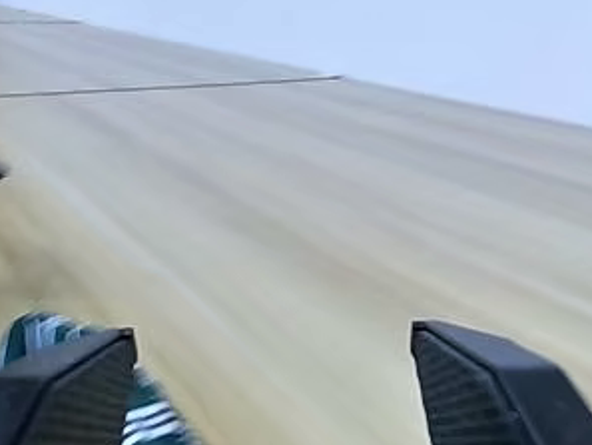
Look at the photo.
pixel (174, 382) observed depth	0.290 m
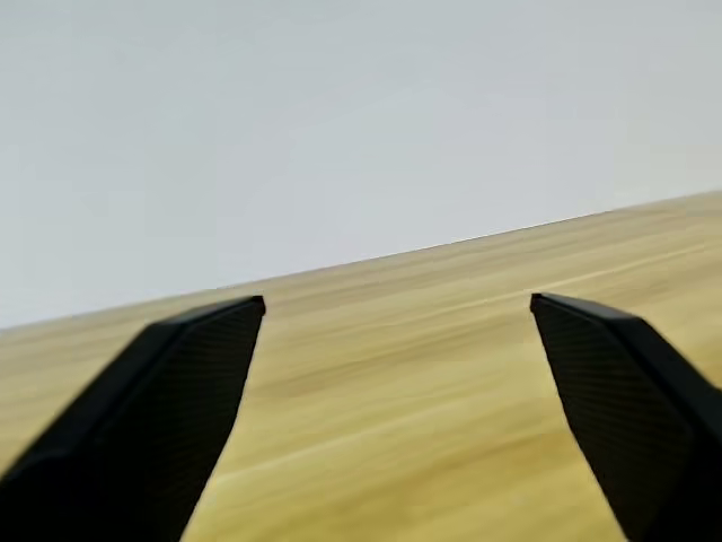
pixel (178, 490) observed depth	0.063 m
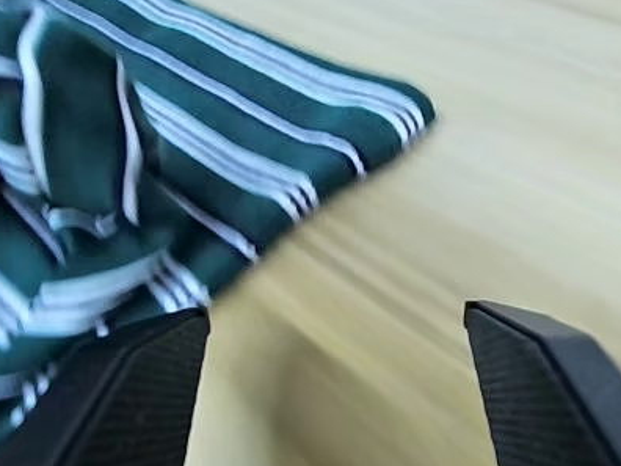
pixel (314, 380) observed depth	0.114 m
